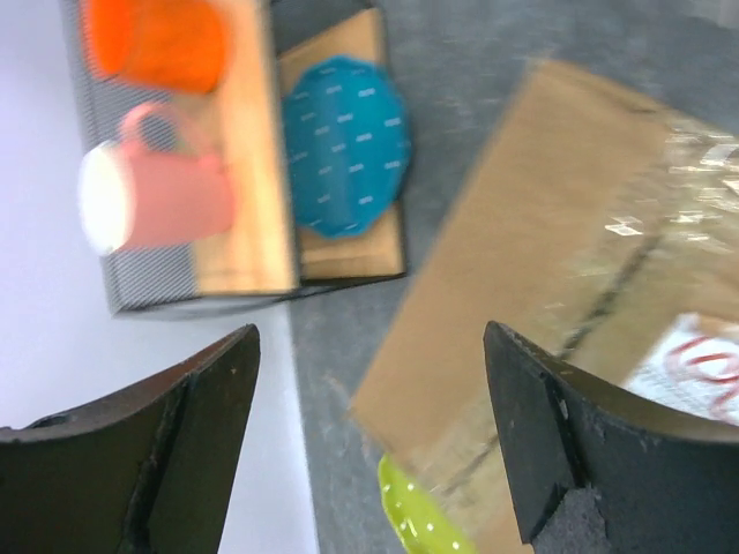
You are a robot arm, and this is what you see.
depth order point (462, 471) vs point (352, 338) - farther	point (352, 338)
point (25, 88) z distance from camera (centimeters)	44.8
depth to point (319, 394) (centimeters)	63.4
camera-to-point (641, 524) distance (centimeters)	6.3
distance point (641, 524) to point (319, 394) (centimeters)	59.6
